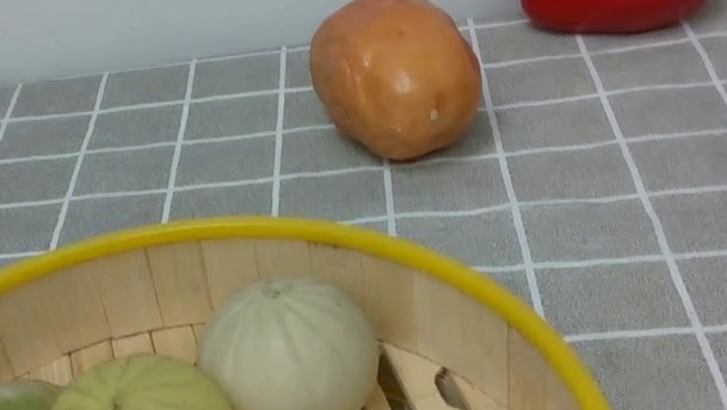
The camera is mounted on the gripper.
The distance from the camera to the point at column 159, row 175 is 16.4 inches.
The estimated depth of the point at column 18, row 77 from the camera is 19.4 inches.
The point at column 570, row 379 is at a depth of 10.2 inches.
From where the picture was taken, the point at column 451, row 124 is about 15.4 inches away.
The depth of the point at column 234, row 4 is 19.1 inches.
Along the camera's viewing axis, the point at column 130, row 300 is 12.8 inches out.
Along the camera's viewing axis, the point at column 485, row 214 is 15.0 inches out.
